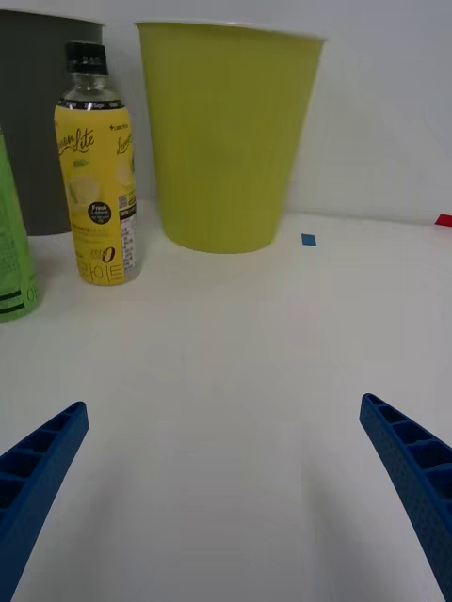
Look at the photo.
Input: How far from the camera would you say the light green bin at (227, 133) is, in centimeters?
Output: 37.2 cm.
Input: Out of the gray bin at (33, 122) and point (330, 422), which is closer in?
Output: Point (330, 422).
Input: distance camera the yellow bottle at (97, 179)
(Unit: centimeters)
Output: 31.6 cm.
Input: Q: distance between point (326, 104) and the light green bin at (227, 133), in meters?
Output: 0.217 m.
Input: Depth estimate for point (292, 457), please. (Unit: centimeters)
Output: 23.2 cm.
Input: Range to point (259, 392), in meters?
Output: 0.275 m.
